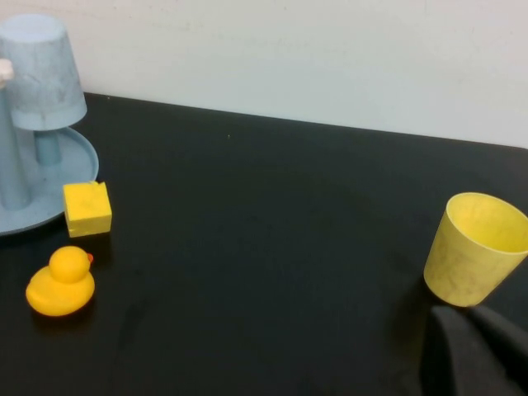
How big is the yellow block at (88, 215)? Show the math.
Physical span: about 3.9 cm
Edge pixels: (84, 183), (91, 234)
Span in the image = sqrt((91 - 84)^2 + (234 - 183)^2) = 51 px
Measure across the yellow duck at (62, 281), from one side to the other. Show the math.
Physical span: about 3.7 cm
Edge pixels: (45, 266), (86, 303)
Span in the image = sqrt((86 - 45)^2 + (303 - 266)^2) = 55 px
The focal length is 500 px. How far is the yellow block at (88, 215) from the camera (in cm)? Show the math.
Depth = focal length * physical span / span in the image = 500 * 3.9 / 51 = 38.2 cm
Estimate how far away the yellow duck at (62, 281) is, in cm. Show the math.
Depth = focal length * physical span / span in the image = 500 * 3.7 / 55 = 33.6 cm
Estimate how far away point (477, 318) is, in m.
0.10
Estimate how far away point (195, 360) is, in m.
0.33
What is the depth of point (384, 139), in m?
0.58
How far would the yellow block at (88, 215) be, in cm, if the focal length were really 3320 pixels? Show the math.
Depth = focal length * physical span / span in the image = 3320 * 3.9 / 51 = 253.9 cm
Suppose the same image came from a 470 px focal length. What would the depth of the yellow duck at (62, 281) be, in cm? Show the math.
Depth = focal length * physical span / span in the image = 470 * 3.7 / 55 = 31.6 cm
